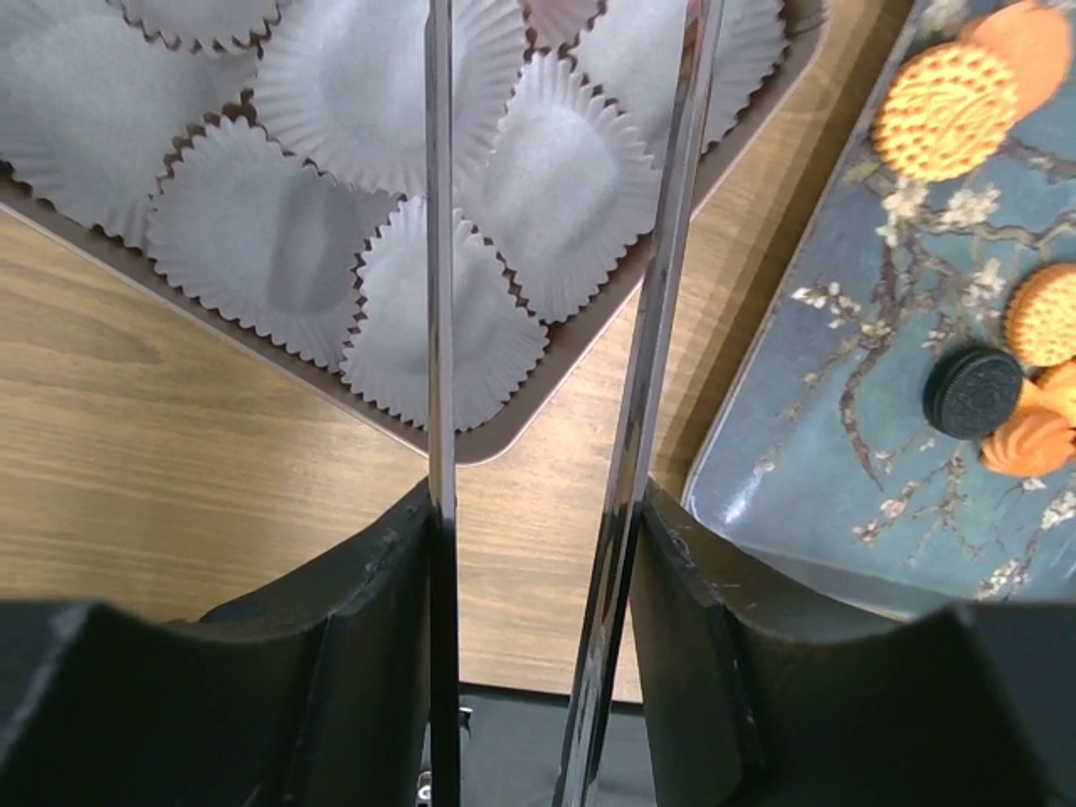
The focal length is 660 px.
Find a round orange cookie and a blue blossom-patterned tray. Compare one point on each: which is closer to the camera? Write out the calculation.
Round orange cookie: pixel (947, 113), depth: about 24.4 cm
Blue blossom-patterned tray: pixel (824, 471), depth: about 31.9 cm
Depths: 24.4 < 31.9
Answer: round orange cookie
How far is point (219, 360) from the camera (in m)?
0.237
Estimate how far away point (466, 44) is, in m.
0.195
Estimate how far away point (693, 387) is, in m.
0.290
